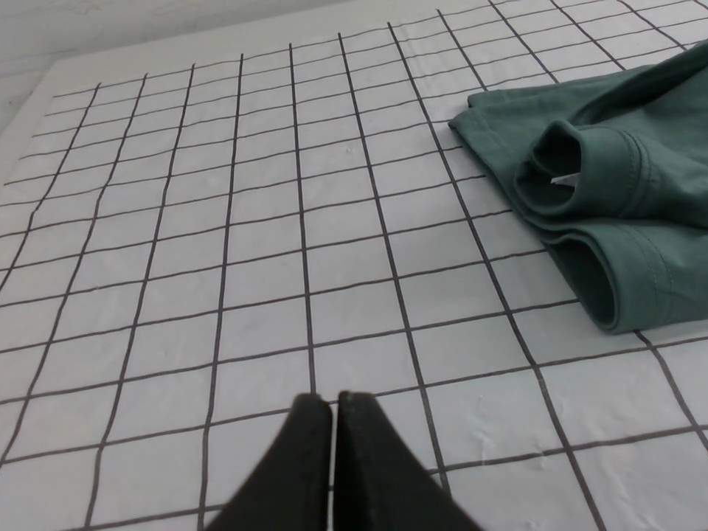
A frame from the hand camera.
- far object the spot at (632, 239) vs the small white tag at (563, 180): the small white tag at (563, 180)
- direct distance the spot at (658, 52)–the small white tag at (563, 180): 8.9 inches
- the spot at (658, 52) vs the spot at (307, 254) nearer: the spot at (307, 254)
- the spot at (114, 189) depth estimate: 17.4 inches
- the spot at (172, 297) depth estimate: 13.6 inches
